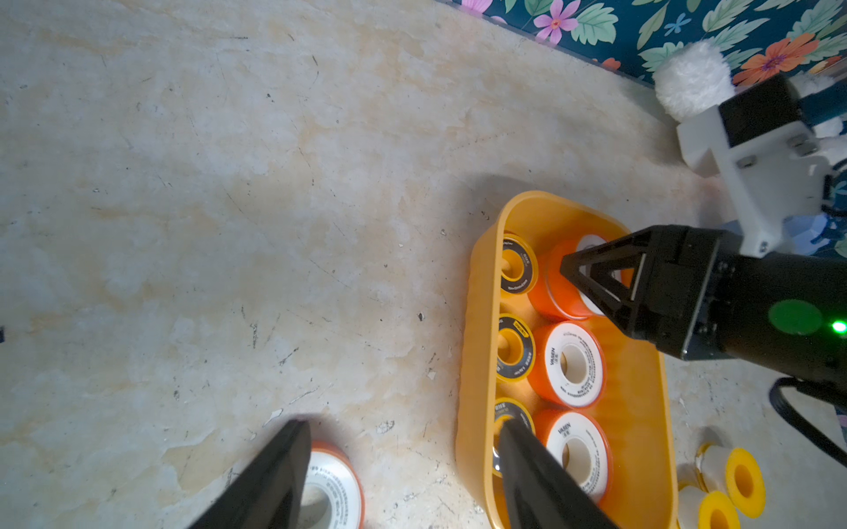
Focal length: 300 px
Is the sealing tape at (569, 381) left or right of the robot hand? right
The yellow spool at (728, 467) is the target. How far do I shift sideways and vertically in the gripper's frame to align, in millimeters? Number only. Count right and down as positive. [315, 213]
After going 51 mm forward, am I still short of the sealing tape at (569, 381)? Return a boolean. True
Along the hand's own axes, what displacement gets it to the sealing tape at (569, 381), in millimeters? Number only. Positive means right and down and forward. [139, 115, 126]
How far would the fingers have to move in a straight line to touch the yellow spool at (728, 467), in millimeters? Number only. 397
